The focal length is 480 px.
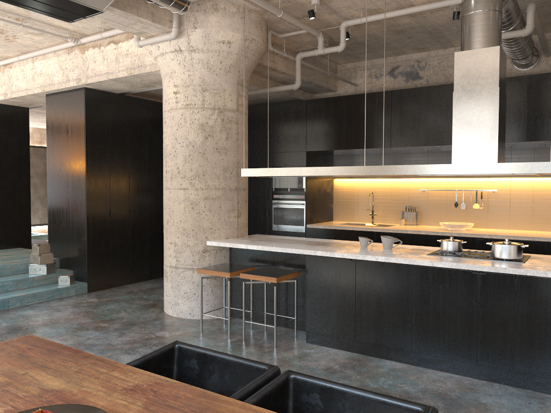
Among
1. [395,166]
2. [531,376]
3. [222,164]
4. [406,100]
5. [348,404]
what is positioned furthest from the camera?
[406,100]

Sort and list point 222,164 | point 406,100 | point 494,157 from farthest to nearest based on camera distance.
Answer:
point 406,100 > point 222,164 > point 494,157

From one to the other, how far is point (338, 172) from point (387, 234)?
8.88ft

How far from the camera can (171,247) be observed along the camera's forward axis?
5797mm

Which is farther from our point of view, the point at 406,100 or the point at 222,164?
the point at 406,100

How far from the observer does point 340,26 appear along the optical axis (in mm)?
6141

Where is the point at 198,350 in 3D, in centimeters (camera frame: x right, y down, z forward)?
(-40, 75, 250)

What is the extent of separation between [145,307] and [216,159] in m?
2.20

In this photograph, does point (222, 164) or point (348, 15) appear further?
point (348, 15)

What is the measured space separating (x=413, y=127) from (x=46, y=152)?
498 inches

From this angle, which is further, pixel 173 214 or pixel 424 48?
pixel 424 48

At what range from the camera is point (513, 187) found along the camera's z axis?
7133 mm

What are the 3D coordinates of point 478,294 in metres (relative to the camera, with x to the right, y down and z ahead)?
(1.67, 0.73, 3.91)

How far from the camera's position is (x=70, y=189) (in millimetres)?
7201

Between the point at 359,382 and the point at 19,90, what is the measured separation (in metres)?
6.93

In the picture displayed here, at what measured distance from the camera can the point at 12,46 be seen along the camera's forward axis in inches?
280

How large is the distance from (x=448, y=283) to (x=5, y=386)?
3305 millimetres

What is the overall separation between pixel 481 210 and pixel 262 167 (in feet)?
12.0

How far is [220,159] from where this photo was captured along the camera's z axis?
567 centimetres

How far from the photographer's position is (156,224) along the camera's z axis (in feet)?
26.7

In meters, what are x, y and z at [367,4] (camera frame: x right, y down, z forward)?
(1.12, -2.45, 5.78)

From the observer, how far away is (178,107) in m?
5.66

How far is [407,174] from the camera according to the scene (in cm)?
442
